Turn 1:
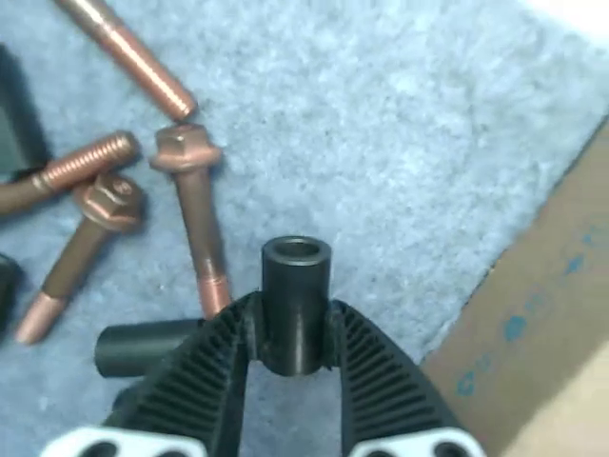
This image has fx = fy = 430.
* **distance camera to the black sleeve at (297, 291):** 11.2 centimetres.
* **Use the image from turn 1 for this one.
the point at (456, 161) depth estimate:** 12.9 centimetres.
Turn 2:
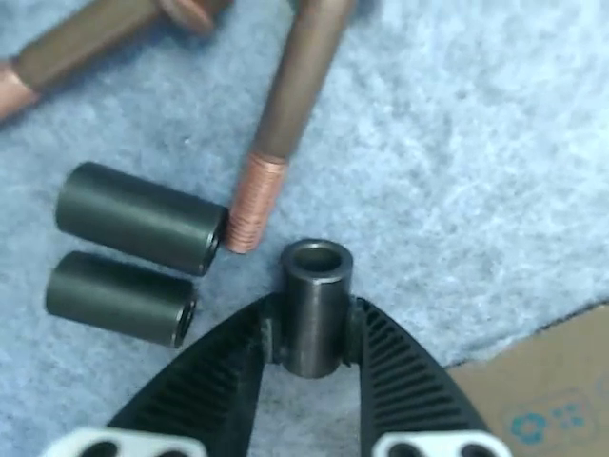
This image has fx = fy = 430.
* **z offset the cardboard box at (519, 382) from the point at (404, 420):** 2.7 centimetres.
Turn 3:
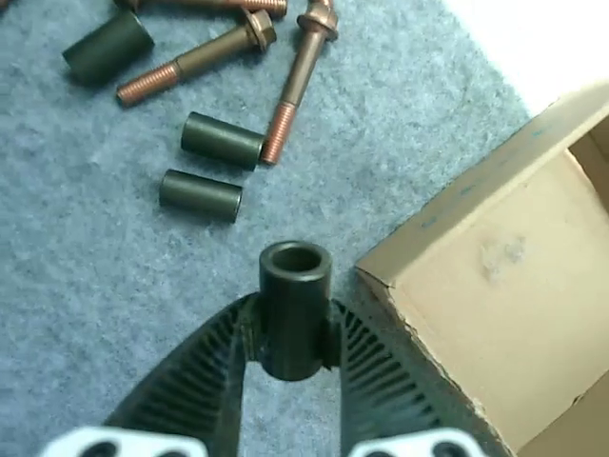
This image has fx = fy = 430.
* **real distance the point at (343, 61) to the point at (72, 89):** 12.5 centimetres.
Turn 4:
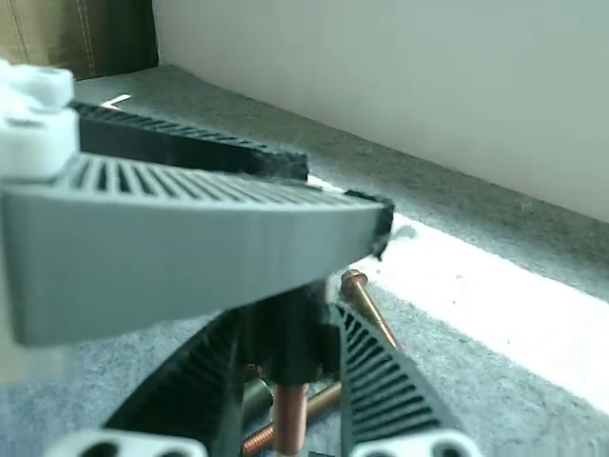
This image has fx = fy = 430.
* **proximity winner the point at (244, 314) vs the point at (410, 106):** The point at (244, 314).
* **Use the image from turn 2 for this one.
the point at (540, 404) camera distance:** 10.1 centimetres.
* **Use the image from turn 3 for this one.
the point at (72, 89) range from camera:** 19.1 centimetres.
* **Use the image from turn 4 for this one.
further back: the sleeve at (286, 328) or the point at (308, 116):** The point at (308, 116).
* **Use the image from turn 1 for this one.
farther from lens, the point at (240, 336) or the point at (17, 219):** The point at (17, 219).
